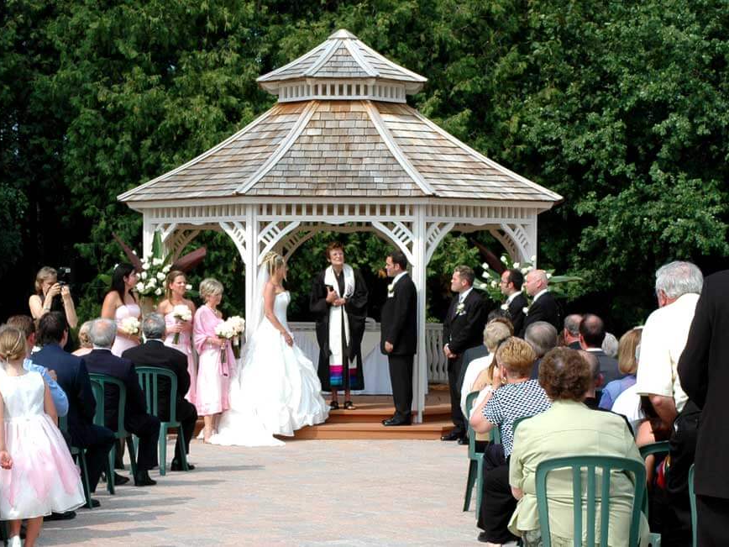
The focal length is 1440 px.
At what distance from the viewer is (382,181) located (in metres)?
16.4

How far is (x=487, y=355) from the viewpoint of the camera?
38.6 ft

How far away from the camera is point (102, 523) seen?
9.45m

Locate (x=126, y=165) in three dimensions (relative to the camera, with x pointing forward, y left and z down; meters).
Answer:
(25.17, 4.18, -1.89)

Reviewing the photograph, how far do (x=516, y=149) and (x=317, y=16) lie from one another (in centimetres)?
473

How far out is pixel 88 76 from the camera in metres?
24.9

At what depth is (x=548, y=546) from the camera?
622cm

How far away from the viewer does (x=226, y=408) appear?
1514 cm

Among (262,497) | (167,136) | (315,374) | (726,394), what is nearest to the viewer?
(726,394)

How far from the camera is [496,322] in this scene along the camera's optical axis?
9.88 metres

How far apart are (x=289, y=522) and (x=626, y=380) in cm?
244

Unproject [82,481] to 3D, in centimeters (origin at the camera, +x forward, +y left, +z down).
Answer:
(1024, 201, 148)

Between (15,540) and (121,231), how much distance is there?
17577 millimetres

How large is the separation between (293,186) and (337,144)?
107cm

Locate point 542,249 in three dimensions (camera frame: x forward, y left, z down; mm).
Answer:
(25833, -3186, -422)

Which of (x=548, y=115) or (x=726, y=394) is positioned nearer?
(x=726, y=394)

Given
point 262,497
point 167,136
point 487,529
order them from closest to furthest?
point 487,529, point 262,497, point 167,136

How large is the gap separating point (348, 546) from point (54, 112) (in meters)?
18.8

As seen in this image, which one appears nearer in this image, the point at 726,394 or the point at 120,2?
the point at 726,394

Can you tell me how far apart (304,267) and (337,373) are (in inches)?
314

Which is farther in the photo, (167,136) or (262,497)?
(167,136)

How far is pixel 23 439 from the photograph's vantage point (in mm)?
8198

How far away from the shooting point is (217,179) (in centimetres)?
1690
